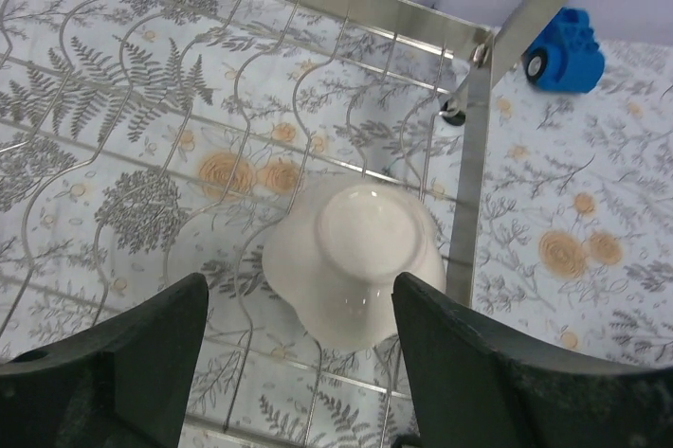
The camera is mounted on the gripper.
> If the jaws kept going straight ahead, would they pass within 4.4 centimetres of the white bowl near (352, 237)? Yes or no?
yes
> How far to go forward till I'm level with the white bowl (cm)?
Around 3.2 centimetres forward.
